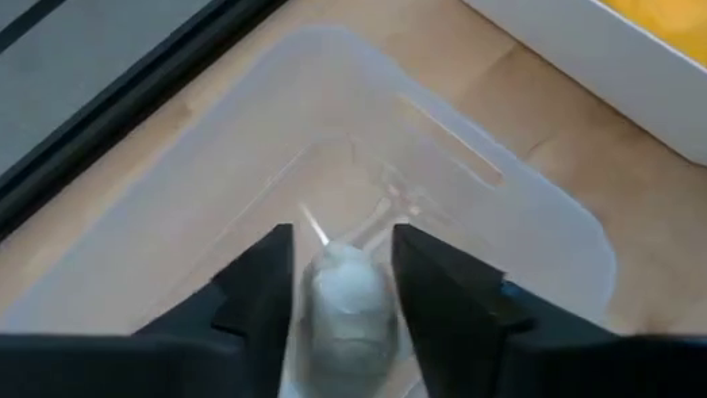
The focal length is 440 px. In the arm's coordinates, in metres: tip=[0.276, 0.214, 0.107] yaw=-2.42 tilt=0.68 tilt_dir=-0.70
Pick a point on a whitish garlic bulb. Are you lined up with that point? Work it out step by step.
Whitish garlic bulb: at (349, 313)
Going straight down, the gripper lands at: (344, 251)
Offset right in the picture ~ 0.002 m
Offset up in the picture ~ -0.015 m
Picture right, in the arm's axes = (cos(yaw), sin(yaw)) = (cos(-2.42), sin(-2.42)) = (-0.751, -0.661)
Picture up, in the arm's axes = (-sin(yaw), cos(yaw)) = (0.661, -0.751)
Move = offset right * picture right + offset up * picture up = 0.002 * (-0.751, -0.661) + (-0.015) * (0.661, -0.751) = (-0.011, 0.010) m
Goal = tip + move = (0.276, 0.214) + (-0.011, 0.010) = (0.265, 0.224) m
Length of the move = sqrt((-0.011)**2 + 0.010**2) = 0.015 m
Lined up (within 0.02 m)? 0.015 < 0.02, so yes
